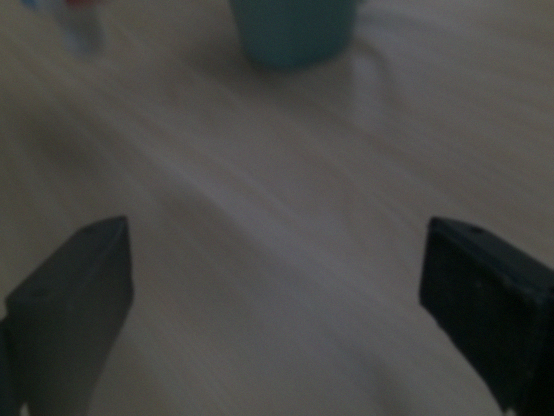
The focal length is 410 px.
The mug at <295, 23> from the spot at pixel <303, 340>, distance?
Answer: 6.5 inches.
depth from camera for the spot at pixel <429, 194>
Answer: 7.4 inches.
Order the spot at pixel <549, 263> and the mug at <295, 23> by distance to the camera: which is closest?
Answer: The spot at pixel <549, 263>.
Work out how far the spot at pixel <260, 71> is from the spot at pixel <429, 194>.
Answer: 5.1 inches.
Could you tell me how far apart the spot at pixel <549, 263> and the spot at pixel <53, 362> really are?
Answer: 6.8 inches.
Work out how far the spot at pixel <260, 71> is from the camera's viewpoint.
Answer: 10.0 inches.
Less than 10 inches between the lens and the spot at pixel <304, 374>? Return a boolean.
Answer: True
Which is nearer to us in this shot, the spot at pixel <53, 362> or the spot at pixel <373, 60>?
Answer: The spot at pixel <53, 362>.
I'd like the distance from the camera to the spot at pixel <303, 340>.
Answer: 6.1 inches.
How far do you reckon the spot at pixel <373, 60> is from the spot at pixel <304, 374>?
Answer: 7.3 inches.
